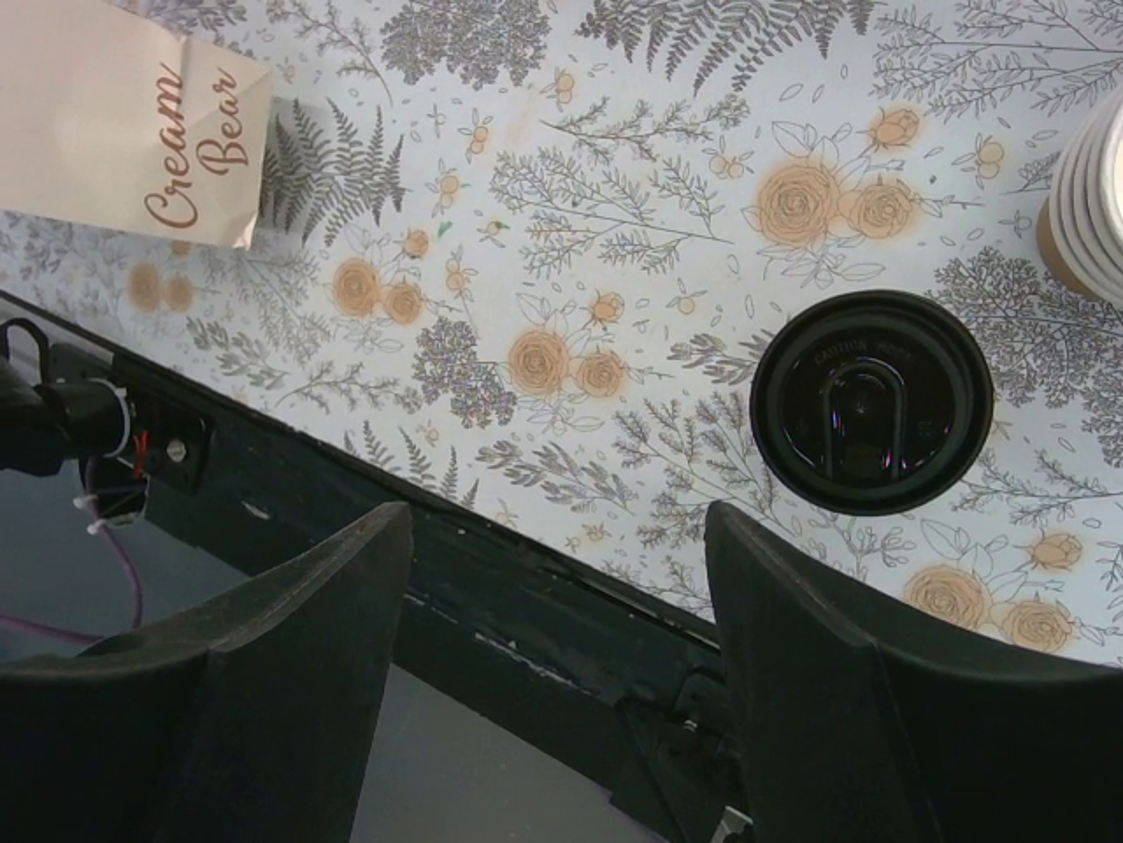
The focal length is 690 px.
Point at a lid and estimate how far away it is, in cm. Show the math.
Position in the image: (871, 404)
Opposite edges: (872, 292), (872, 513)
Apparent size = 513 − 292 = 221 px
Actual size ≈ 8.4 cm
Depth = focal length × actual size ÷ apparent size = 690 × 8.4 ÷ 221 = 26.2 cm
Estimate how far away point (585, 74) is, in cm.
39.6
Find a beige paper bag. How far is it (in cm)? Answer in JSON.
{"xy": [134, 122], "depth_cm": 37.0}
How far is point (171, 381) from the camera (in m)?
0.558
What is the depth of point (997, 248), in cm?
32.7
